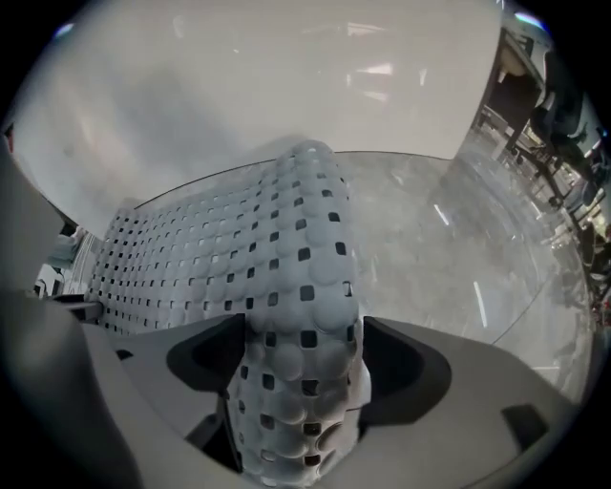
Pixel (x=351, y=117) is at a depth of 173 mm.
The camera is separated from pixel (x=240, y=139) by 200 mm.
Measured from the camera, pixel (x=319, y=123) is 186 mm away.
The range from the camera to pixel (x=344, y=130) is 191 mm.
